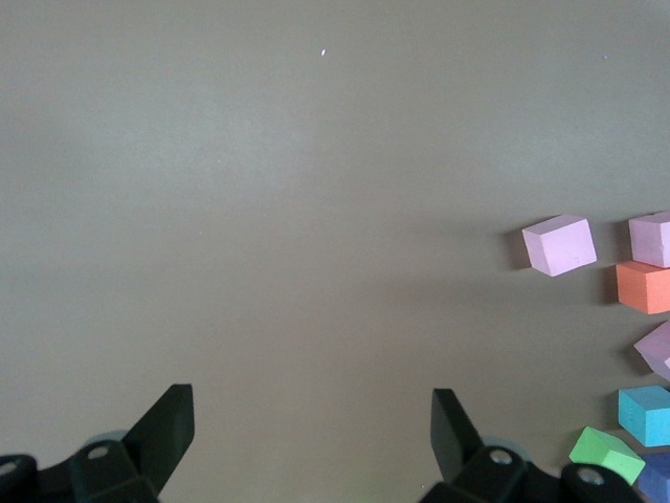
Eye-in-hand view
Could you estimate how far the spot at pixel (x=456, y=133) is from the camera (inches)? Digits only. 22.3
Going by depth from the camera, is the spot at pixel (x=359, y=438) the nearer one relative to the spot at pixel (x=296, y=111)? No
Less than 50 inches from the camera: is that where the spot at pixel (x=468, y=399) is? Yes
I want to know how far the spot at pixel (x=474, y=155) is from the camera. Use inches. Digits only. 22.5
